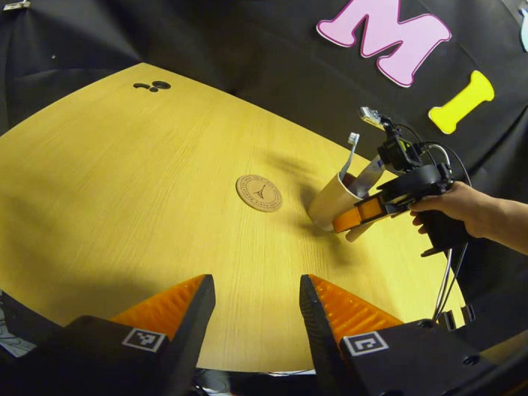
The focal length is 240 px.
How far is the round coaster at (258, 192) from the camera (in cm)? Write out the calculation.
Physical size ~ 9.2 cm
Opposite edges: (236, 182), (281, 204)
Apparent size = sqrt((281 - 236)**2 + (204 - 182)**2) = 50 px
Distance from the camera = focal length * physical size / apparent size = 240 * 9.2 / 50 = 44.2 cm
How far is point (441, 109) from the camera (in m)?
0.64
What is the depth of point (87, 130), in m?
0.33
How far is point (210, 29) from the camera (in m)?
0.53
